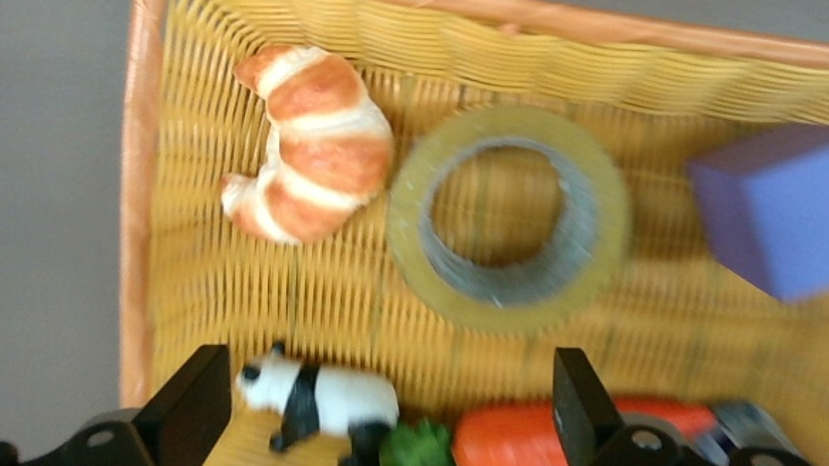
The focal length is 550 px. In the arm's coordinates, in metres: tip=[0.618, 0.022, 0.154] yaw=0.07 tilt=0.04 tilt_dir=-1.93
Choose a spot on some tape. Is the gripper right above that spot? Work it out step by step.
Tape: at (530, 294)
Where the gripper would land: (408, 278)
Offset right in the image ≈ 0.059 m
Offset up in the image ≈ -0.012 m
Image right, in the arm's axes = (cos(yaw), sin(yaw)) = (cos(0.07), sin(0.07)) = (0.998, 0.070)
Image up, in the arm's axes = (-sin(yaw), cos(yaw)) = (-0.070, 0.998)
Move = offset right × image right + offset up × image up = 0.059 × (0.998, 0.070) + (-0.012) × (-0.070, 0.998) = (0.060, -0.008) m
Target = tip + move = (0.618, 0.022) + (0.060, -0.008) = (0.678, 0.014) m
Distance to move = √(0.060² + (-0.008)²) = 0.061 m
Lined up (within 0.02 m)? 0.061 ≥ 0.02, so no
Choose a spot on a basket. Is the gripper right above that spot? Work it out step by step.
Basket: at (664, 93)
Where the gripper would land: (408, 278)
Offset right in the image ≈ 0.126 m
Offset up in the image ≈ 0.085 m
Image right, in the arm's axes = (cos(yaw), sin(yaw)) = (cos(0.07), sin(0.07)) = (0.998, 0.070)
Image up, in the arm's axes = (-sin(yaw), cos(yaw)) = (-0.070, 0.998)
Move = offset right × image right + offset up × image up = 0.126 × (0.998, 0.070) + 0.085 × (-0.070, 0.998) = (0.120, 0.094) m
Target = tip + move = (0.618, 0.022) + (0.120, 0.094) = (0.738, 0.116) m
Distance to move = √(0.120² + 0.094²) = 0.152 m
Lined up (within 0.02 m)? 0.152 ≥ 0.02, so no
